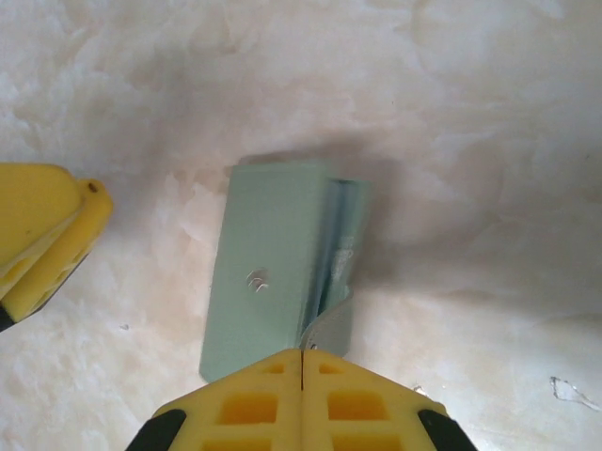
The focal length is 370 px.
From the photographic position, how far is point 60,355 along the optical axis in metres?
0.26

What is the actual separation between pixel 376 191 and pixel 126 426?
20.9 centimetres

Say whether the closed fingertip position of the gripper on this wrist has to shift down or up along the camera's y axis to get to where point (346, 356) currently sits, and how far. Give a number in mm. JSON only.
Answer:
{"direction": "down", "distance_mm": 23}

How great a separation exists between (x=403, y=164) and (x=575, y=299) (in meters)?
0.08

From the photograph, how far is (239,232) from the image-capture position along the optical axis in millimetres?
162

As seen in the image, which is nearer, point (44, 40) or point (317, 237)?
point (317, 237)

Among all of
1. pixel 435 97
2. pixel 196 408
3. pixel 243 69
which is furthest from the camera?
pixel 243 69

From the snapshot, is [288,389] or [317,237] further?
[317,237]

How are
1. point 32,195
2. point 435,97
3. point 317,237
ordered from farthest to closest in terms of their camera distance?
point 435,97, point 317,237, point 32,195

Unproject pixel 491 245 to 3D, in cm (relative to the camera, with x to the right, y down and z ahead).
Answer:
(7.6, 0.6, 14.7)

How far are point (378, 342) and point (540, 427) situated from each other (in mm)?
66

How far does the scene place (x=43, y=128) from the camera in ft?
0.91

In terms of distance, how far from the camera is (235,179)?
0.17 metres

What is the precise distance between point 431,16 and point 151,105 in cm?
16.6

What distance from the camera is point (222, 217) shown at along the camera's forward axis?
0.20 m

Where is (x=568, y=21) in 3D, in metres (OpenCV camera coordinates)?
(0.102, -0.079, 0.139)

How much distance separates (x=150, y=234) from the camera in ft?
0.74

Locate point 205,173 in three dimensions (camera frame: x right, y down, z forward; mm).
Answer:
(-54, -32, 210)

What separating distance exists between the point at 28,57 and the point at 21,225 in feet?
0.90

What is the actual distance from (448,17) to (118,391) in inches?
10.81

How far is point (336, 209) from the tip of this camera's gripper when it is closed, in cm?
7.0

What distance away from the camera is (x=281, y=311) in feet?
0.47

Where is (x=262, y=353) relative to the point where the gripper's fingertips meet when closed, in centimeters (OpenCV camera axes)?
(-1.6, 1.4, 5.2)

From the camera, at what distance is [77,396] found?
24.9cm

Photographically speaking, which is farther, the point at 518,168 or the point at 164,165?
the point at 164,165

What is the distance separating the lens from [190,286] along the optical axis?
211 mm

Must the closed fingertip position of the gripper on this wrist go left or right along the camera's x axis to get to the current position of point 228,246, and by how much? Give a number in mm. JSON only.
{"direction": "left", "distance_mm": 33}
